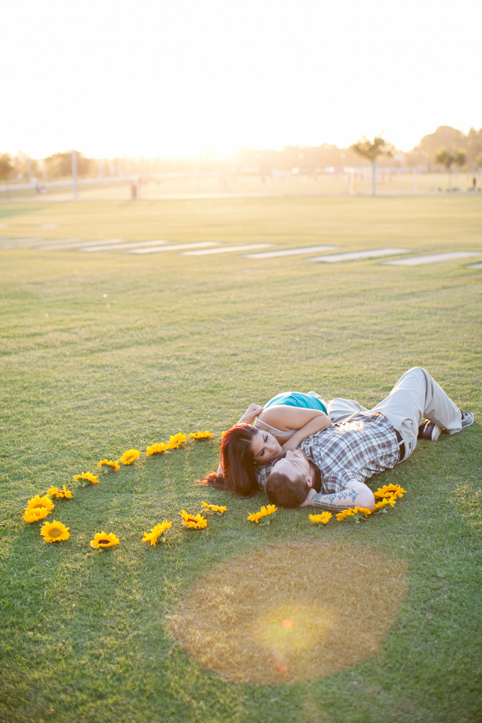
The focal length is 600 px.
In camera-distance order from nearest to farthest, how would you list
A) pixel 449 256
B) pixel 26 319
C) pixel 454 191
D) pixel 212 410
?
pixel 212 410 → pixel 26 319 → pixel 449 256 → pixel 454 191

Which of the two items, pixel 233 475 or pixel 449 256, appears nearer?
pixel 233 475

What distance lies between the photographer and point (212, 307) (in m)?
8.75

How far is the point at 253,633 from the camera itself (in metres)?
2.46

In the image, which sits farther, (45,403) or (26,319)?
(26,319)

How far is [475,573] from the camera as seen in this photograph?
2.76 m

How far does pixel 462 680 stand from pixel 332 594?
0.65m

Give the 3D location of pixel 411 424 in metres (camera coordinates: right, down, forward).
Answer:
(1.09, 0.40, 3.83)

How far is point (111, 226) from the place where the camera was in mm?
24062

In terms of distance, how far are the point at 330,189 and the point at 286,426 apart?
61.8 metres

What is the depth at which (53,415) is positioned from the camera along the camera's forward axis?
193 inches

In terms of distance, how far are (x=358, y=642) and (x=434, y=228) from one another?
18044 millimetres

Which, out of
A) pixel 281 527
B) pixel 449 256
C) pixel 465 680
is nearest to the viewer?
pixel 465 680

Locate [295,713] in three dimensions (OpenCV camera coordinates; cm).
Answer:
(19, 123, 209)

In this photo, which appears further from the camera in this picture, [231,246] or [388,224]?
[388,224]

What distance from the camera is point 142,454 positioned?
412 cm

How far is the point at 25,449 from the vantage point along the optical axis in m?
4.29

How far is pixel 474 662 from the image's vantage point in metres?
2.25

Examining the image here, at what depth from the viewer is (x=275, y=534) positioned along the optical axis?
3182 mm

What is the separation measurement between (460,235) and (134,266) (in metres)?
9.24

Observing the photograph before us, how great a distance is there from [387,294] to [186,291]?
3244 millimetres

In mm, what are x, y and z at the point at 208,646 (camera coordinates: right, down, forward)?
(-132, 1148, 2404)

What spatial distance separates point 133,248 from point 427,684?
14.8m
